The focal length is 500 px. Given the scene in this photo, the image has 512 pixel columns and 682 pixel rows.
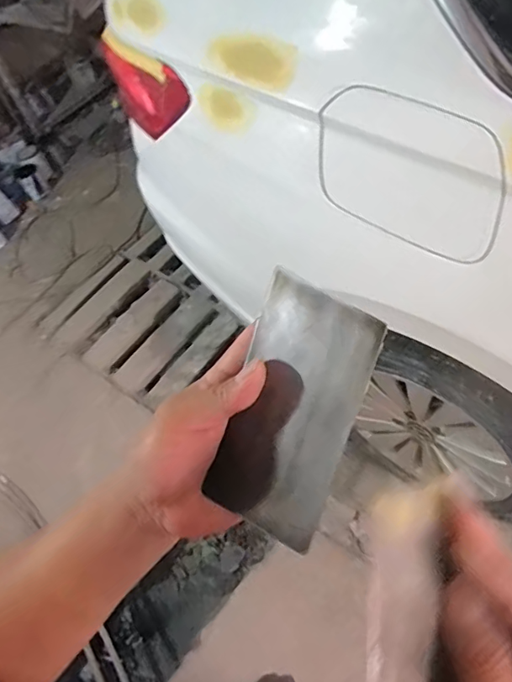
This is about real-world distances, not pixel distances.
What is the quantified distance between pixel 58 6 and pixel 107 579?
9.091 feet

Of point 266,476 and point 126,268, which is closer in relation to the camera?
point 266,476

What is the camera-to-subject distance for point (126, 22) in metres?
0.922

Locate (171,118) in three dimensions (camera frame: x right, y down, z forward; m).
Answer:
(-0.159, -0.425, 0.960)

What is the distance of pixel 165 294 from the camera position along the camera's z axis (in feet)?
6.104

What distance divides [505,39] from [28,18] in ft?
7.979

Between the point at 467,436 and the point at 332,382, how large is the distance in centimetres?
91.1

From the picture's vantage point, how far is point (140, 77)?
3.253ft

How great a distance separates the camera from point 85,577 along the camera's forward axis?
1.020 ft

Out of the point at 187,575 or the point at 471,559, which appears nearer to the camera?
the point at 471,559

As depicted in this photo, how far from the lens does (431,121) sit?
689 millimetres

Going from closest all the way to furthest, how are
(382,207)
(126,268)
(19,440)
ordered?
(382,207) → (19,440) → (126,268)

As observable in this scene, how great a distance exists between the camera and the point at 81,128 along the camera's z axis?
254.4 cm

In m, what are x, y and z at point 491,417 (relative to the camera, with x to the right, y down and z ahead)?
(0.403, 0.130, 0.833)

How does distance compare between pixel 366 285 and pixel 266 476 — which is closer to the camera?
pixel 266 476

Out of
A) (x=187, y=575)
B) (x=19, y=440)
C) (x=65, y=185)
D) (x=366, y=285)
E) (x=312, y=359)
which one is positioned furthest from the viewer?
(x=65, y=185)

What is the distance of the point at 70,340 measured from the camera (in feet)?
6.169

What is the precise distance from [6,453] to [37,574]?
162.4 centimetres

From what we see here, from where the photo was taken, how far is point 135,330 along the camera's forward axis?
6.155 feet

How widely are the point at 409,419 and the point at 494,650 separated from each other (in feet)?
3.099

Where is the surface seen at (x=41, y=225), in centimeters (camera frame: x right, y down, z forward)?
(-96.2, -52.4, 231.6)

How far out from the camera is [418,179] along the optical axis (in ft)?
2.433

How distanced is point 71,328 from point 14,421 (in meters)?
0.373
